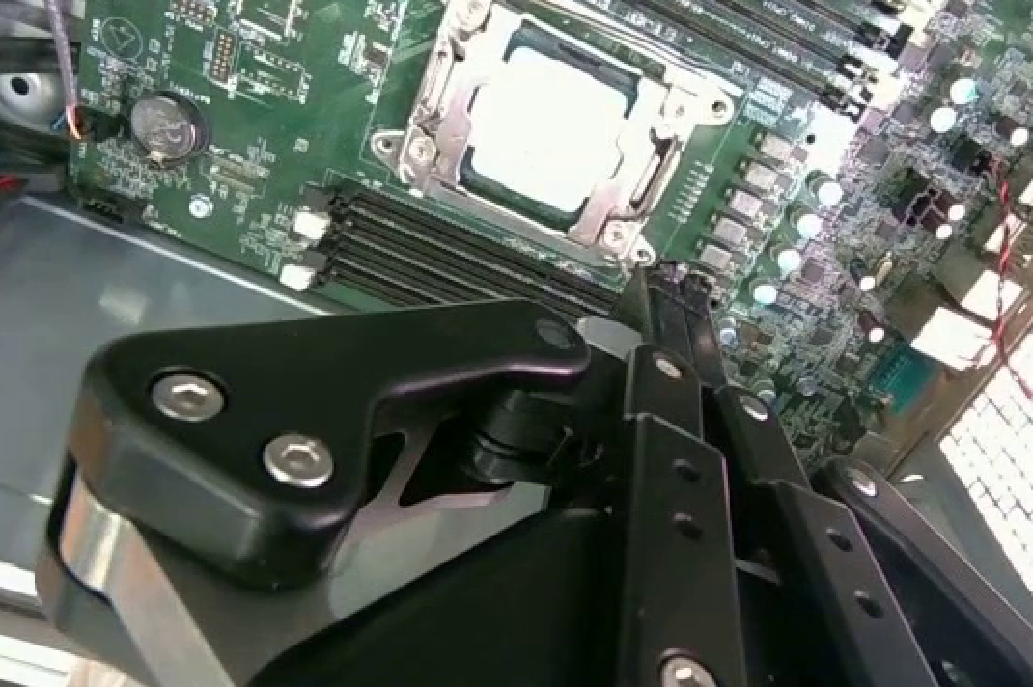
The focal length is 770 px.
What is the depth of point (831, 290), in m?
0.277
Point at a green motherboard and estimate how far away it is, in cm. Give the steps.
Location: (381, 105)
Opposite edges: (74, 181), (989, 181)
Size in the image = 989 - 74 = 915 px
Real size ≈ 31.0 cm
Distance from the camera = focal length * real size / size in the image = 770 * 31.0 / 915 = 26.1 cm
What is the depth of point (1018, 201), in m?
0.250
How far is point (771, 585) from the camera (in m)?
0.091
